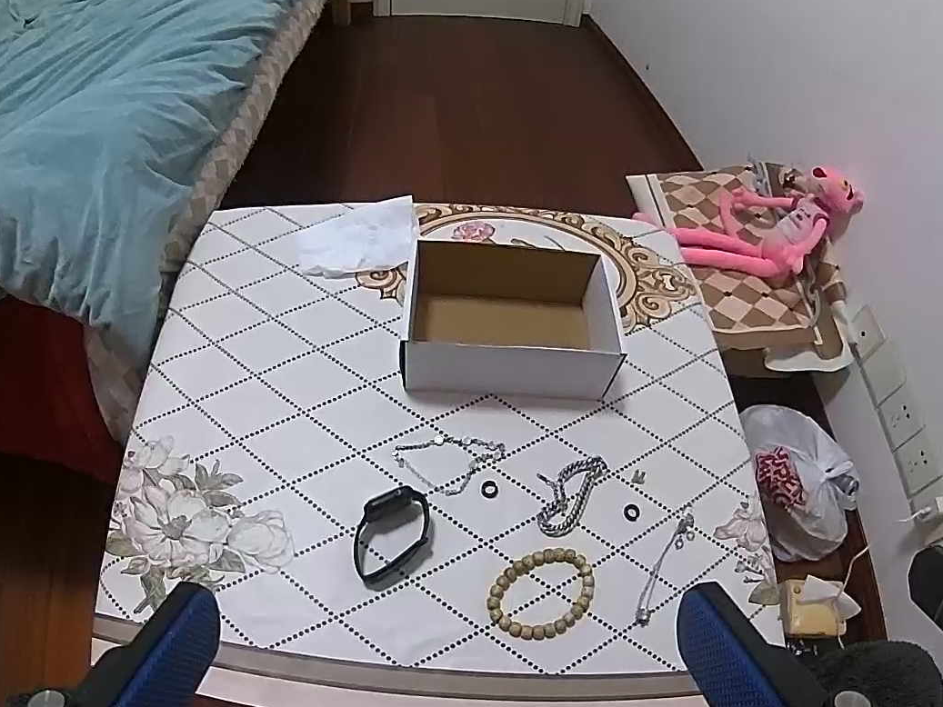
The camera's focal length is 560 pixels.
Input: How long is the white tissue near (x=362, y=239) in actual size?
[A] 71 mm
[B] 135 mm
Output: [B] 135 mm
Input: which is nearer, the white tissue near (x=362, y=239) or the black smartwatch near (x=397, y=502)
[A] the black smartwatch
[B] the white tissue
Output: [A] the black smartwatch
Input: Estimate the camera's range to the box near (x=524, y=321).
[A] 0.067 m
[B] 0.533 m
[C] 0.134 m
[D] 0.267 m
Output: [B] 0.533 m
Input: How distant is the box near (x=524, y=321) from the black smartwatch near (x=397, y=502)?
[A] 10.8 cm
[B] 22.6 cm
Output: [B] 22.6 cm
